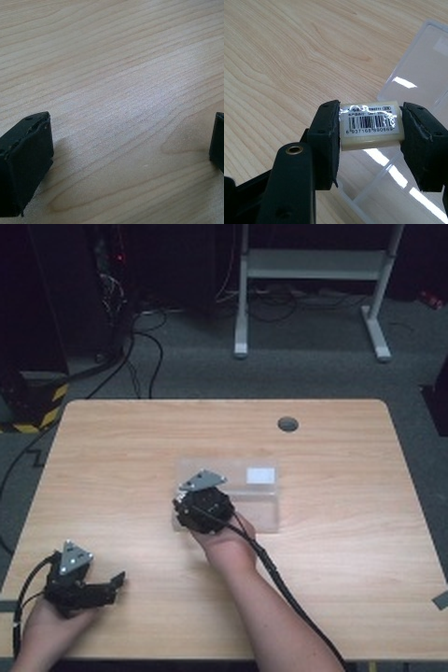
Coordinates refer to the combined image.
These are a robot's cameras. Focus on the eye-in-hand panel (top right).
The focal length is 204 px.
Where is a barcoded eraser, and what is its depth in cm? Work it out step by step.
Location: (371, 125)
Edge pixels: (370, 103), (372, 148)
Size in the image = sqrt((372 - 370)^2 + (148 - 103)^2) = 45 px
Actual size ≈ 2.3 cm
Depth = focal length * actual size / size in the image = 204 * 2.3 / 45 = 10.4 cm
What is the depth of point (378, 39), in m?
0.249
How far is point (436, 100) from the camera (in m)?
0.157
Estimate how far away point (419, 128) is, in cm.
8.1
